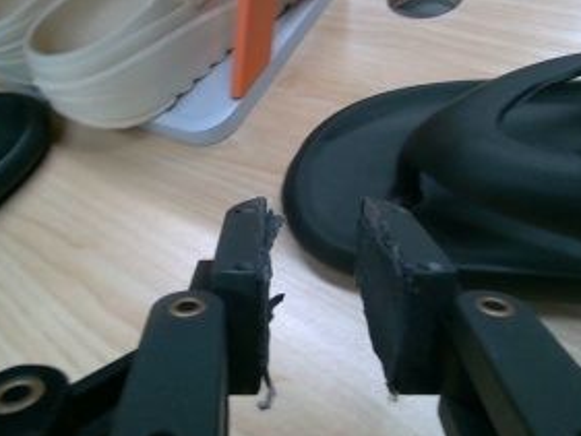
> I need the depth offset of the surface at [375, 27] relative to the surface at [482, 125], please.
Roughly 13.5 centimeters.
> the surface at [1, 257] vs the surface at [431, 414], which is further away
The surface at [1, 257].
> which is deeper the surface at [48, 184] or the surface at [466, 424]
The surface at [48, 184].
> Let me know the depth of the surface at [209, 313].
Roughly 7.0 centimeters.
